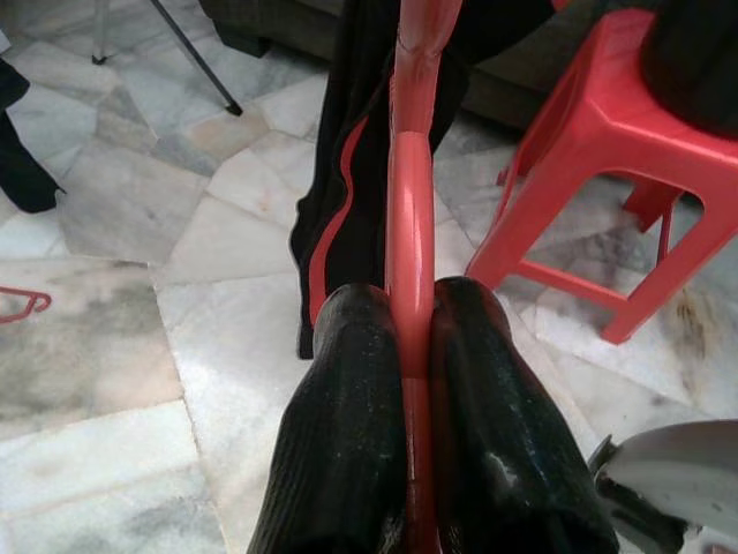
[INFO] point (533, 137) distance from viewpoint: 91 centimeters
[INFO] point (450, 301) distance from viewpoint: 8 centimeters
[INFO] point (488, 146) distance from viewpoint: 108 centimeters
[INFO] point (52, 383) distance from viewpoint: 78 centimeters
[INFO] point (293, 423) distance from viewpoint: 6 centimeters
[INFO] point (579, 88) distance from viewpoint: 66 centimeters
